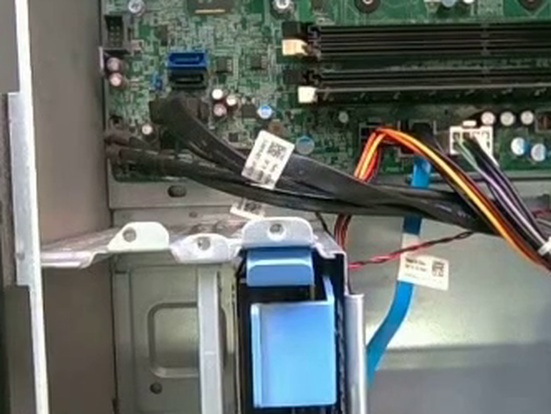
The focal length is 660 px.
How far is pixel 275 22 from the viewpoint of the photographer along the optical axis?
299mm

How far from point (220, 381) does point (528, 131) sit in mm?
200

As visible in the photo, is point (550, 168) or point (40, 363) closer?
point (40, 363)

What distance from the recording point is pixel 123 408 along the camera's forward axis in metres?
0.316

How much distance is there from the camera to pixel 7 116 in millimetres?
151

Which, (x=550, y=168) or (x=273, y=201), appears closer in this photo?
(x=273, y=201)

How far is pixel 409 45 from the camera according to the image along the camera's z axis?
0.290 metres

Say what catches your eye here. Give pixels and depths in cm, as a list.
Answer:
- blue-railed silver disk (292,345): 16.3 cm

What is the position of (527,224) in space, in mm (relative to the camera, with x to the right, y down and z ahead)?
(96, 7, 247)

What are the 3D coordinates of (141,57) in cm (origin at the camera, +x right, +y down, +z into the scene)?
(-6.0, -6.7, 29.8)

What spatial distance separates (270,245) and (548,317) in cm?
21.7

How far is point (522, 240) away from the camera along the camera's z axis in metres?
0.247

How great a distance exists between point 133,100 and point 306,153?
3.22 inches

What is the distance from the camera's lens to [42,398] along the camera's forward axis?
0.155 metres

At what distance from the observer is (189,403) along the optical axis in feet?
1.046

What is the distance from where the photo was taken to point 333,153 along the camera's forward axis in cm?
30.0

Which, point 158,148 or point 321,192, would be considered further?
point 158,148

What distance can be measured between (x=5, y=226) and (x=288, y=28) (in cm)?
17.5
